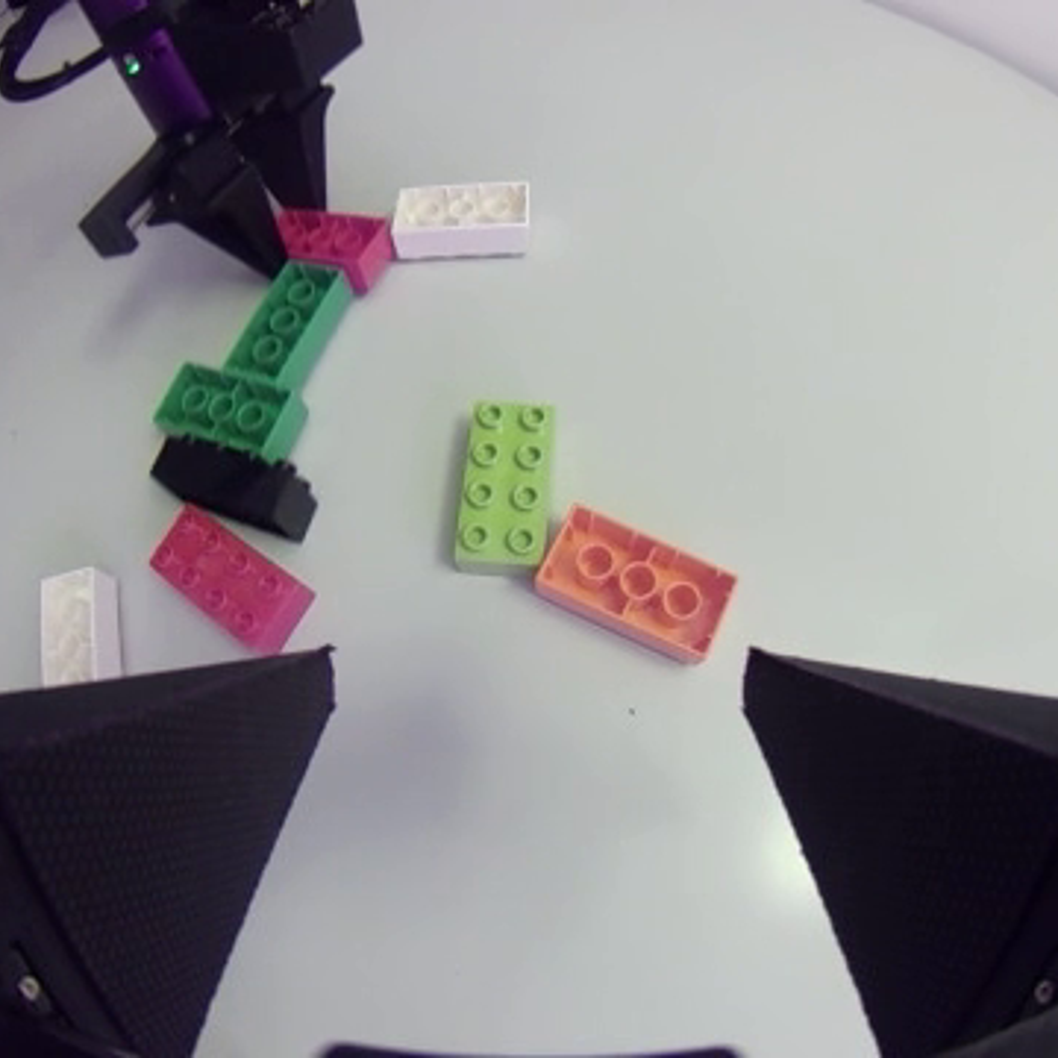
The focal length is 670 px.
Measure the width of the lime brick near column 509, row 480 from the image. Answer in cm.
My estimate is 3.1cm.
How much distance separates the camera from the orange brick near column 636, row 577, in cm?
22.8cm or so.
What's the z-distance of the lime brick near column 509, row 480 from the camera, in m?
About 0.239m from the camera.
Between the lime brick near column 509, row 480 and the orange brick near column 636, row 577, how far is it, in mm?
My estimate is 56mm.
